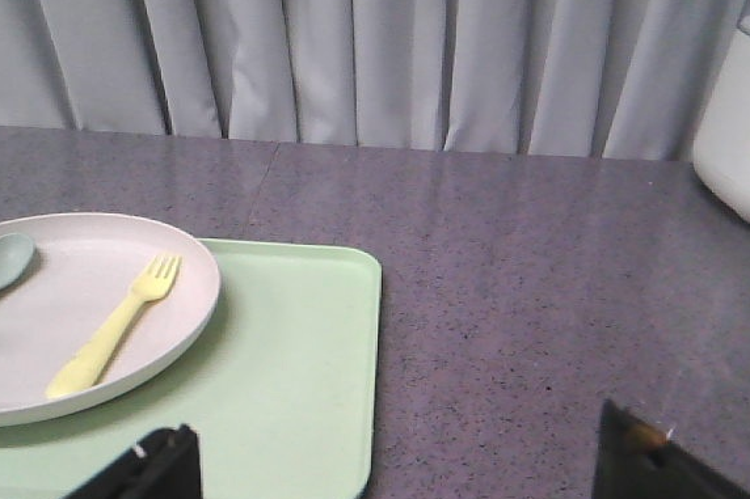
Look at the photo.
Does reaching the tray at column 273, row 387 mean moving the hand left or right?
a) left
b) right
a
Figure out whether the plate at column 25, row 330 lies left or right of the hand.
a) left
b) right
a
How far should the hand move laterally to line up with the fork at column 151, row 287?
a) 6.9 inches left
b) 6.9 inches right
a
How much more forward travel do the fingers need to be level with the plate at column 25, row 330?
a) 19.1 inches
b) 11.8 inches
c) 7.3 inches
d) 30.7 inches
b
Robot self-check: advance 6 inches in gripper direction; still short of the fork at column 151, row 287?
a) No
b) Yes
b
From the tips of the fingers, how far forward along the approach axis is the tray at column 273, row 387?
a) 2.8 inches
b) 10.2 inches
c) 5.4 inches
d) 1.5 inches
b
